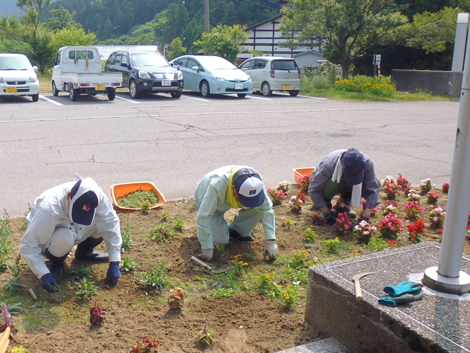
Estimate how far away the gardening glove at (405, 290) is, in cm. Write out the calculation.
Edges: (384, 291), (422, 285)
Physical size parallel to the image plane ~ 22.0 cm
Size in the image = sqrt((422 - 384)**2 + (291 - 285)**2) = 38 px
Focal length ~ 520 px
Depth = focal length * physical size / size in the image = 520 * 22.0 / 38 = 301.1 cm
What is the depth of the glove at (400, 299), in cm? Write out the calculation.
Edges: (378, 302), (422, 296)
Physical size parallel to the image plane ~ 23.2 cm
Size in the image = sqrt((422 - 378)**2 + (302 - 296)**2) = 44 px
Depth = focal length * physical size / size in the image = 520 * 23.2 / 44 = 274.2 cm
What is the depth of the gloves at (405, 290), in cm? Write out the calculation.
Edges: (384, 291), (421, 285)
Physical size parallel to the image plane ~ 21.9 cm
Size in the image = sqrt((421 - 384)**2 + (291 - 285)**2) = 37 px
Depth = focal length * physical size / size in the image = 520 * 21.9 / 37 = 307.8 cm
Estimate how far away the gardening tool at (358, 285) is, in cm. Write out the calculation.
Edges: (370, 272), (357, 300)
Physical size parallel to the image plane ~ 17.3 cm
Size in the image = sqrt((370 - 357)**2 + (300 - 272)**2) = 31 px
Depth = focal length * physical size / size in the image = 520 * 17.3 / 31 = 290.2 cm
